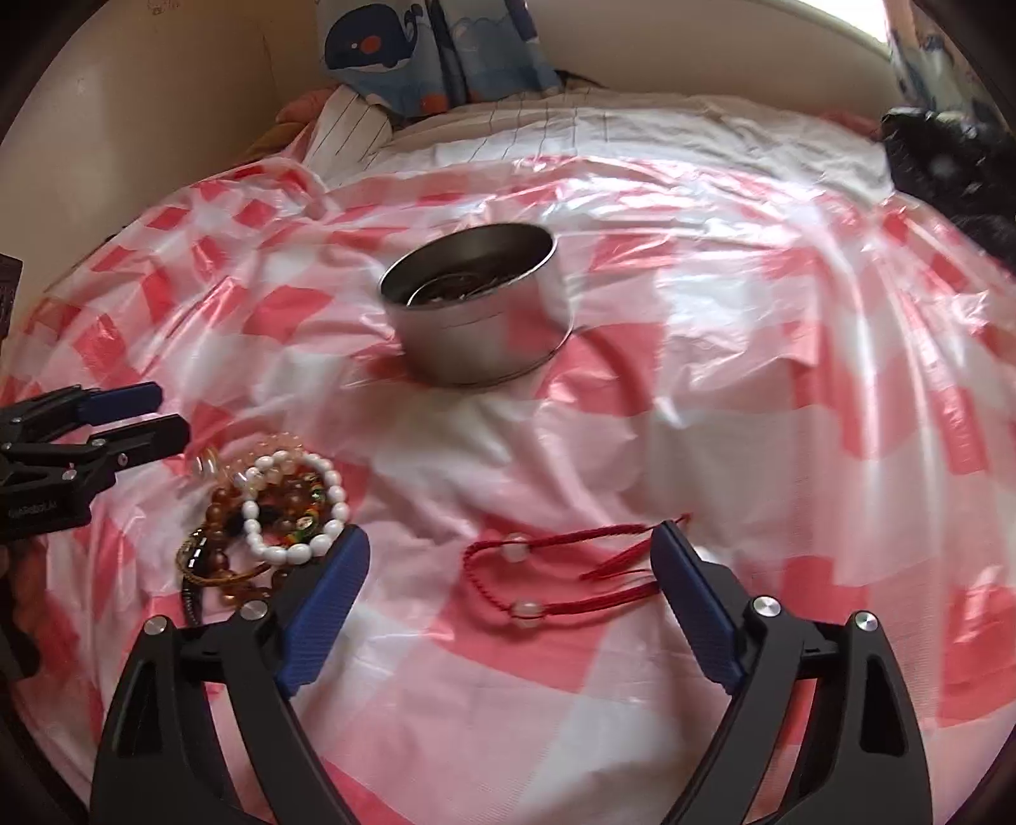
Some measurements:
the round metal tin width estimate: 88 mm.
